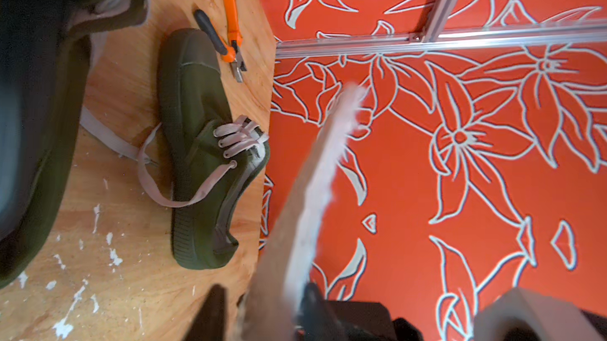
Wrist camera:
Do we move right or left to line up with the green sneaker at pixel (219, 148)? left
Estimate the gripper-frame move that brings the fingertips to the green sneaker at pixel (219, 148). left by 4.4 cm, down by 5.5 cm, forward by 19.8 cm
